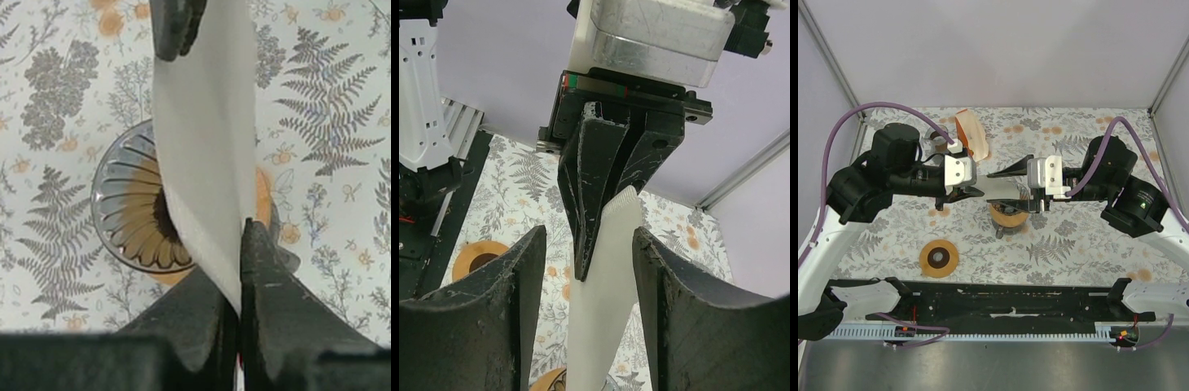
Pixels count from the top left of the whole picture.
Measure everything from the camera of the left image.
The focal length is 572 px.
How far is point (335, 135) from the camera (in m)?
0.537
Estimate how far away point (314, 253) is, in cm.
51.2
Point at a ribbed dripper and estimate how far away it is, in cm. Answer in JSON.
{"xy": [131, 205], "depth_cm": 41.9}
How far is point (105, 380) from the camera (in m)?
0.032
